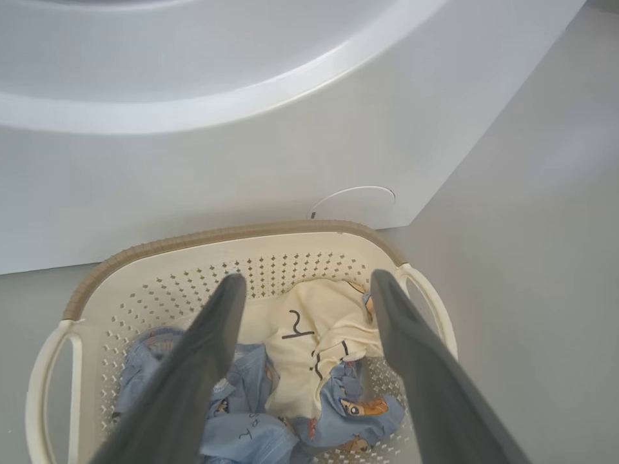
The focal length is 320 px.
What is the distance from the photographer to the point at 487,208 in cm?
51.4

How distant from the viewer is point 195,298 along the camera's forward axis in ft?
1.131

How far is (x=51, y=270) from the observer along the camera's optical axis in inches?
14.43

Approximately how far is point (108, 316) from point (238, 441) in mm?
147

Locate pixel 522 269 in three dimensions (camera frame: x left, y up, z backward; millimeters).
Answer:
(-320, -57, -460)

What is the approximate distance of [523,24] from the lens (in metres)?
0.200

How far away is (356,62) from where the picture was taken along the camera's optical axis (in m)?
0.207

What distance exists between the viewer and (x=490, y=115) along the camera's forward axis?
0.908ft

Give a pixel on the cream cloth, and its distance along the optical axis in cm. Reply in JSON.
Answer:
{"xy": [304, 361], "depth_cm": 31.4}

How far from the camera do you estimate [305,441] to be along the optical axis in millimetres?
288

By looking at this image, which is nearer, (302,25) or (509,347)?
(302,25)

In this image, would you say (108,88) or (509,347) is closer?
(108,88)

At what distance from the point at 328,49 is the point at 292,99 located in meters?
0.040

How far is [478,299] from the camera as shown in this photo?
0.428 metres

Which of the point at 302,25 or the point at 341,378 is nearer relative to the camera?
the point at 302,25

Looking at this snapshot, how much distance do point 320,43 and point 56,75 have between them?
0.163 m

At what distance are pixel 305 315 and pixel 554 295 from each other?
0.377 meters

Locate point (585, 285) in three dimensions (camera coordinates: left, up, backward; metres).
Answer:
(-0.424, -0.082, -0.461)
